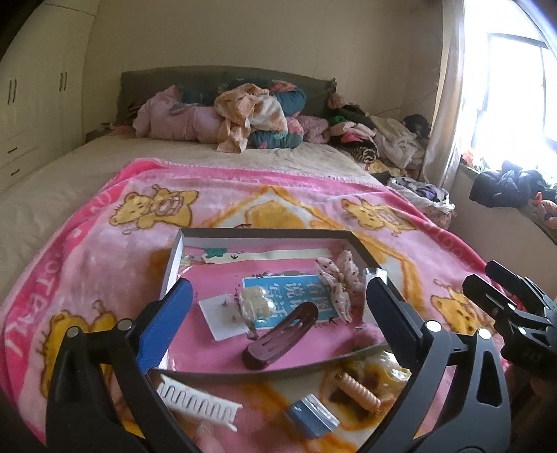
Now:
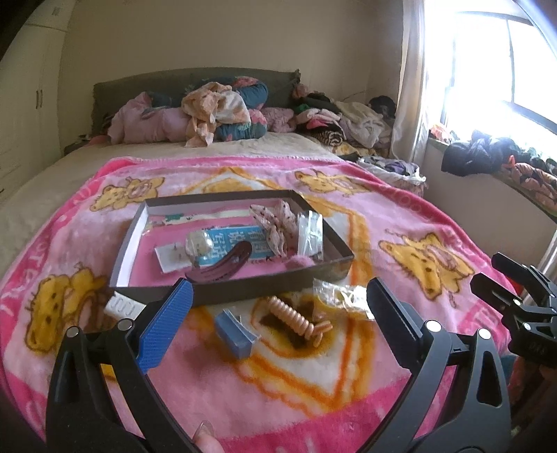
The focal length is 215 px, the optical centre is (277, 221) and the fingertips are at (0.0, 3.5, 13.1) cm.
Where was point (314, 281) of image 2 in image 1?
[382, 353]
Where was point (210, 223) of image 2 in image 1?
[261, 267]
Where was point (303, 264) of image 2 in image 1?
[375, 338]
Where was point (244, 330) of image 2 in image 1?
[325, 420]
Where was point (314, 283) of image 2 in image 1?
[382, 356]
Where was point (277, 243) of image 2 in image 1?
[344, 306]
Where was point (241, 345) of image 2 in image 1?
[321, 435]
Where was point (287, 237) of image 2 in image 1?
[351, 295]
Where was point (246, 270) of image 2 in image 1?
[310, 337]
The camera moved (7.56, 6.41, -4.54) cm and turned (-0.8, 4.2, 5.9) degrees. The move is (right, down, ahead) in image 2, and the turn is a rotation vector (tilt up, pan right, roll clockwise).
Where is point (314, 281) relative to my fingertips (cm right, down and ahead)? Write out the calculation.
Same point in image 1: (382, 353)
Lens distortion: too large to triangulate
Estimated depth ≈ 24.4 cm
Right of the camera ≈ 4.3 cm
Down from the camera ≈ 7.0 cm
From the fingertips = (right, down, depth) − fingertips = (4.3, 7.0, 24.4) − (0.0, 3.5, 13.1) = (4.3, 3.5, 11.3) cm
Between the fingers? no
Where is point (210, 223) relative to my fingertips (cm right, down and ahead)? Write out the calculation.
Same point in image 1: (261, 267)
Lens distortion: small
Corrected for the turn = (261, 267) rotated by (0.8, -4.2, -5.9) degrees = (250, 266)
Parallax in y = 266 − 223 = 43 px
Pixels from centre = 266 − 221 = 45 px
Depth = (focal length × move down − pixels from centre × move ahead) ÷ parallax = (215 × 6.41 − 45 × (-4.54)) ÷ 43 = (1378.15 − (-204.3)) ÷ 43 = 1582.45 ÷ 43 = 36.8 cm
Right of the camera ≈ -11.9 cm
Down from the camera ≈ 0.3 cm
From the fingertips = (right, down, depth) − fingertips = (-11.9, 0.3, 36.8) − (0.0, 3.5, 13.1) = (-11.9, -3.2, 23.7) cm
Between the fingers? no
